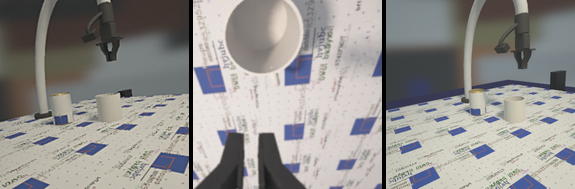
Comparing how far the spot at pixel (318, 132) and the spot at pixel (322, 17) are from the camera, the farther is the spot at pixel (318, 132).
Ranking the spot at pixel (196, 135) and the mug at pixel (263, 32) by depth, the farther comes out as the spot at pixel (196, 135).
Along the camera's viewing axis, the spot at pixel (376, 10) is 0.272 m out.
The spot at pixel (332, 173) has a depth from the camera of 0.515 m.
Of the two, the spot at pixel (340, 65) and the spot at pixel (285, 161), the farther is the spot at pixel (285, 161).
